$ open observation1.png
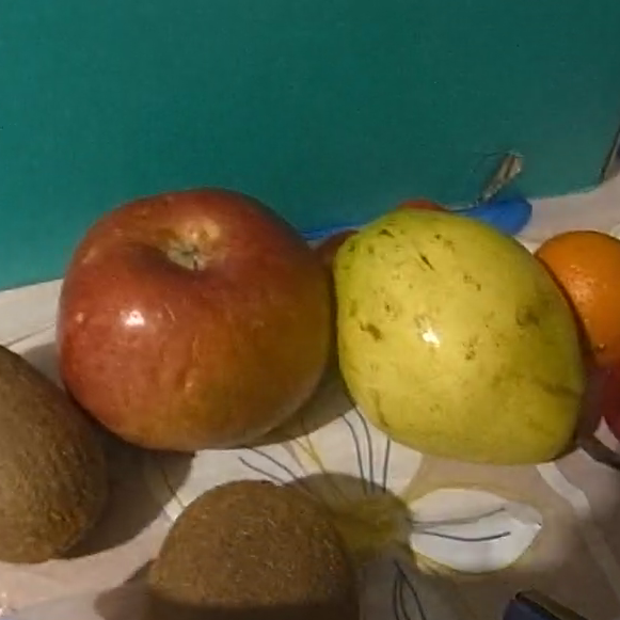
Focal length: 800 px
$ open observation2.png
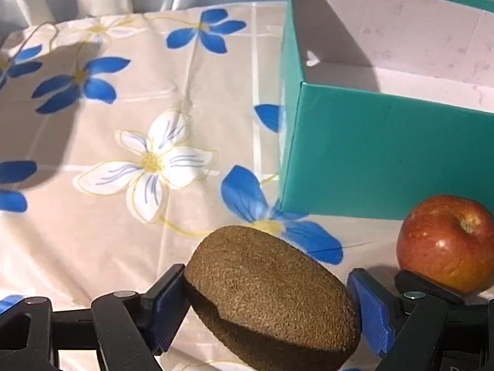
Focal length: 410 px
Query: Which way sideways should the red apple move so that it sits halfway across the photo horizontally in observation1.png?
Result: Right
